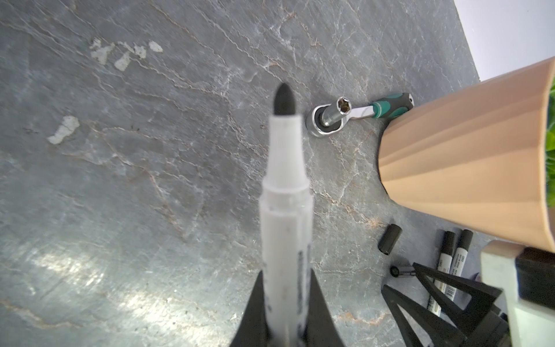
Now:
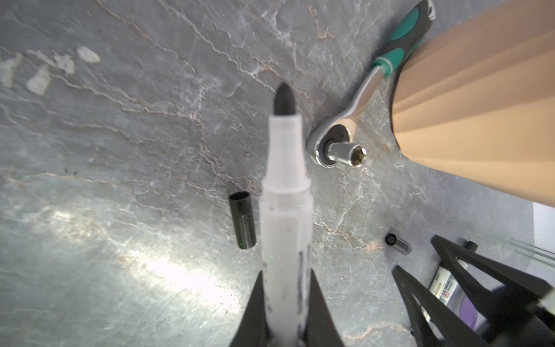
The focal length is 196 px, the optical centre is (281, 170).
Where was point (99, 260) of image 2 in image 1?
[147, 205]
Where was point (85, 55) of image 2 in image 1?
[153, 47]
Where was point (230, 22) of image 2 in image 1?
[249, 31]
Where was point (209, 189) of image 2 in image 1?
[234, 152]
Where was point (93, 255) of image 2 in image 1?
[143, 199]
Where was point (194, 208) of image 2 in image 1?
[222, 168]
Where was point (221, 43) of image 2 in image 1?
[242, 44]
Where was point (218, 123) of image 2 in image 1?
[241, 101]
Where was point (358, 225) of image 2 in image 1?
[358, 200]
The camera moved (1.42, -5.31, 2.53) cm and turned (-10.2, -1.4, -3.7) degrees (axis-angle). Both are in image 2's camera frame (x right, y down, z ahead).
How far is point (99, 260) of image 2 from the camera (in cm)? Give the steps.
Same point in image 1: (147, 205)
Lens distortion: small
With the camera's turn undone = (147, 205) rotated by (10.2, 1.4, 3.7) degrees = (155, 161)
Parallax in y = 161 - 260 = -99 px
Pixels from centre = 161 - 170 = -9 px
Depth = (focal length × move down - pixels from centre × move ahead) / parallax = (196 × (-5.31) - (-9) × 2.53) / (-99) = (-1040.76 - (-22.77)) / (-99) = -1017.99 / (-99) = 10.3 cm
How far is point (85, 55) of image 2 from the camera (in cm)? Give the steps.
Same point in image 1: (153, 47)
Lens distortion: small, but non-square pixels can throw off triangulation
Depth by eye ≈ 8.8 cm
